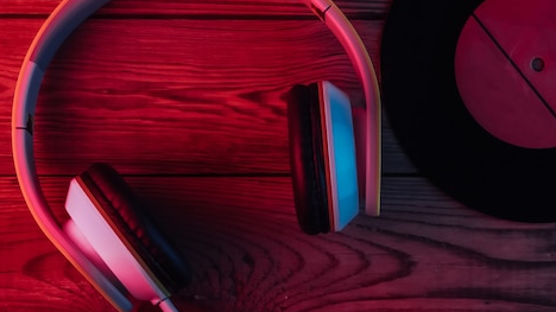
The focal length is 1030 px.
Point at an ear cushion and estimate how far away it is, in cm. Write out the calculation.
Location: (308, 159)
Opposite edges: (301, 86), (314, 234)
Span in pixels = sqrt((314 - 301)^2 + (234 - 86)^2) = 149 px
True span: about 7.4 cm
Depth = focal length * true span / span in pixels = 1030 * 7.4 / 149 = 51.2 cm
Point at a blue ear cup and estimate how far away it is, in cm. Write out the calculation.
Location: (322, 157)
Opposite edges: (316, 83), (328, 230)
Span in pixels = sqrt((328 - 316)^2 + (230 - 83)^2) = 147 px
True span: about 7.4 cm
Depth = focal length * true span / span in pixels = 1030 * 7.4 / 147 = 51.9 cm
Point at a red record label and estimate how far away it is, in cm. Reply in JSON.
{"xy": [537, 65], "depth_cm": 60.1}
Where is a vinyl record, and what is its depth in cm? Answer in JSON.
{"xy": [536, 63], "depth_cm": 60.1}
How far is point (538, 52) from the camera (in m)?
0.601
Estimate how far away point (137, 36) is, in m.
0.598
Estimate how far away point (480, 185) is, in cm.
59.3
